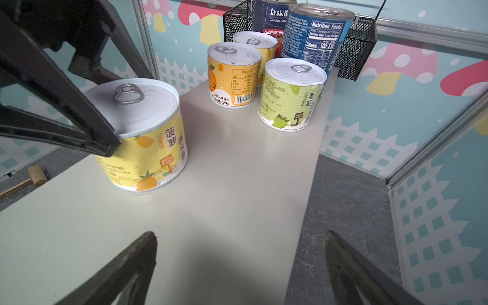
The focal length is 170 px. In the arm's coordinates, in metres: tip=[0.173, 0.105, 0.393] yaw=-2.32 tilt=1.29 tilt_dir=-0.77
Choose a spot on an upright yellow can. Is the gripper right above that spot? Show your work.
Upright yellow can: pixel (148, 148)
Where the gripper would land: (233, 264)
Offset right in the picture ≈ -0.066 m
Offset up in the picture ≈ 0.055 m
Picture right, in the arm's axes = (cos(yaw), sin(yaw)) = (cos(-2.32), sin(-2.32)) = (-0.681, -0.732)
Picture up, in the arm's axes = (-sin(yaw), cos(yaw)) = (0.732, -0.681)
Move = offset right · picture right + offset up · picture up = -0.066 · (-0.681, -0.732) + 0.055 · (0.732, -0.681) = (0.085, 0.011) m
New position = tip + move = (0.173, 0.105) + (0.085, 0.011) = (0.258, 0.116) m
Distance to move = √(0.085² + 0.011²) = 0.086 m
Lined up (within 0.02 m)? 0.086 ≥ 0.02, so no
